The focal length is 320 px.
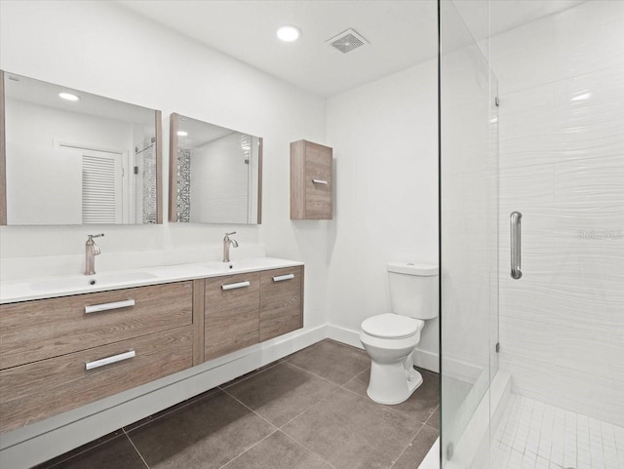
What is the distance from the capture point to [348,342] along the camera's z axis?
9.87ft

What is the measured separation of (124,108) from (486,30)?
207cm

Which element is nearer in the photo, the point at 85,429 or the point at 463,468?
the point at 463,468

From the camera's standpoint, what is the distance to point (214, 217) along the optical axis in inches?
88.4

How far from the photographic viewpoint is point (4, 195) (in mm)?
1464

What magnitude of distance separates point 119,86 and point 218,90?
0.67m

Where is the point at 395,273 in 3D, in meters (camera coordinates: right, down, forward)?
(0.64, 0.30, 2.45)

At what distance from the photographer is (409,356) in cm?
227

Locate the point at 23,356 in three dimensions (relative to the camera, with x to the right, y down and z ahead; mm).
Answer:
(-1057, 447, 1172)

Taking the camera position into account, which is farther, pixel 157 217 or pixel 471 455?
pixel 157 217

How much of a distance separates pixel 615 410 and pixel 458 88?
6.23 feet

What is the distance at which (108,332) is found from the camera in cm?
138

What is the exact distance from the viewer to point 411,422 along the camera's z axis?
1.83m

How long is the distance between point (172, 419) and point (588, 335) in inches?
95.4

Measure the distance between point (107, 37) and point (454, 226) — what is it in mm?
2079

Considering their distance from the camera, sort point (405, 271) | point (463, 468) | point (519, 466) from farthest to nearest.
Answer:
1. point (405, 271)
2. point (519, 466)
3. point (463, 468)

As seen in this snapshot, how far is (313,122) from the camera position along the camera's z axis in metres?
3.07

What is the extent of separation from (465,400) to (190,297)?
138cm

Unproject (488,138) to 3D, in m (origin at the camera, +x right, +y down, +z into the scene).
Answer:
(1.04, -0.56, 1.88)

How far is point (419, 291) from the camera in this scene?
233cm

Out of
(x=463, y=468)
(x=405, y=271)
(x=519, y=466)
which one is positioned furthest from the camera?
(x=405, y=271)

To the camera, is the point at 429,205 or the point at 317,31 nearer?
the point at 317,31

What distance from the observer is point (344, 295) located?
3068 millimetres
